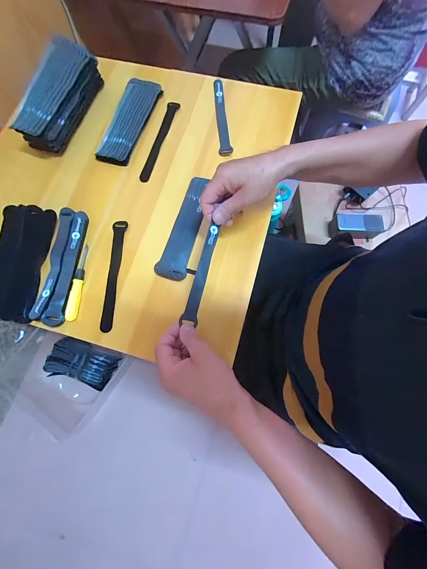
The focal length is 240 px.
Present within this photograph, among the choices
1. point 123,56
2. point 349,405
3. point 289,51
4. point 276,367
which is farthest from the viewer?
point 123,56

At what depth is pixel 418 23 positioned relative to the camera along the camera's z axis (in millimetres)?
482

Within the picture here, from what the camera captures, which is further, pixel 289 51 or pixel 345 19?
pixel 289 51

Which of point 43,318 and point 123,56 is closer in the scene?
point 43,318

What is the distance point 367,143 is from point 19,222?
567 millimetres

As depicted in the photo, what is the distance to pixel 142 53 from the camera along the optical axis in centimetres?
78.9

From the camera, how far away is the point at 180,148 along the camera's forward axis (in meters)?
0.477

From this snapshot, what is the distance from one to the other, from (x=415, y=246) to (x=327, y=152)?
0.164m

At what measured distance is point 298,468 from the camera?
256 millimetres

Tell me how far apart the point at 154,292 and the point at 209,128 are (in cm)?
36.5

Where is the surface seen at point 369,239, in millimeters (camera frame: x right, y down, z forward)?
(458, -131, 675)

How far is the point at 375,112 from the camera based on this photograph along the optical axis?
68.3 cm

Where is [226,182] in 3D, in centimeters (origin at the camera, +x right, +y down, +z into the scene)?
(2.0, -14.1, 32.7)

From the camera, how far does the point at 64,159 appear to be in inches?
19.65

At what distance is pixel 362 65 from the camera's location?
55.5 centimetres

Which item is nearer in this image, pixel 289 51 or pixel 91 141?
pixel 91 141

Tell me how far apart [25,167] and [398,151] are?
671 mm

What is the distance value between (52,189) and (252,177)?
432 mm

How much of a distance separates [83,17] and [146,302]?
2.751 ft

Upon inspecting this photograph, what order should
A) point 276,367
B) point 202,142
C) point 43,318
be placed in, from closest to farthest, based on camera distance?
point 43,318
point 276,367
point 202,142

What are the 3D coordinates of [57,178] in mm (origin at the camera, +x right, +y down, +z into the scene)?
(-319, -219, 504)

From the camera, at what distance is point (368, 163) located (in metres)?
0.326

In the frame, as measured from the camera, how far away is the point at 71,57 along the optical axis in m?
0.448
